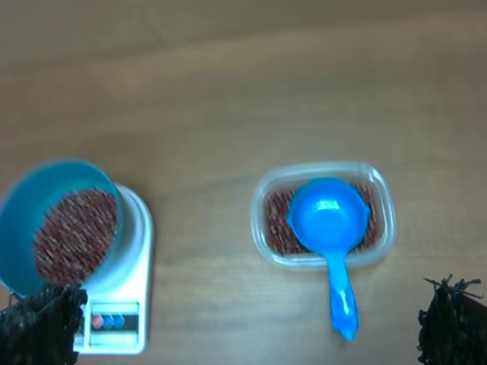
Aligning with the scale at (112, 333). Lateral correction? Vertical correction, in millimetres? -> left 185 mm, down 301 mm
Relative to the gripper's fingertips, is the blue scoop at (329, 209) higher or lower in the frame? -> higher
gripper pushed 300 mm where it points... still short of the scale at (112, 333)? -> no
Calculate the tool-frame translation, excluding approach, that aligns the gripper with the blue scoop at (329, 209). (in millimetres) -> right 90 mm, down 156 mm
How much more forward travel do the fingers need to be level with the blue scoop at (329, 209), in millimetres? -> 323 mm
